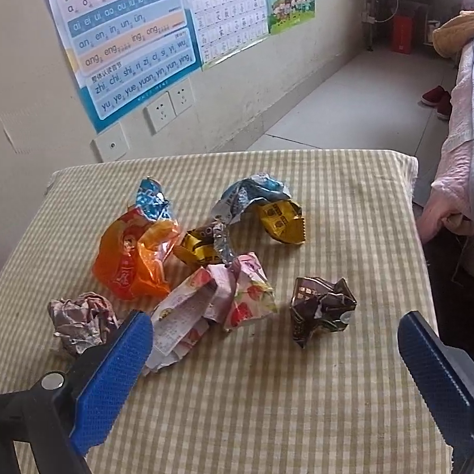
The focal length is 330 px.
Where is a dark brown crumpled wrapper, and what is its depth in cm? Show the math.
Position in the image: (322, 308)
Endpoints: (290, 312), (353, 312)
Size in pixels = 353 − 290 = 63 px
Physical size ≈ 4.9 cm
Depth = focal length × physical size / size in pixels = 330 × 4.9 / 63 = 25.7 cm
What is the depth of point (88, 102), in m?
0.630
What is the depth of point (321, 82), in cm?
159.6
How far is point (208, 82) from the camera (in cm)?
94.9
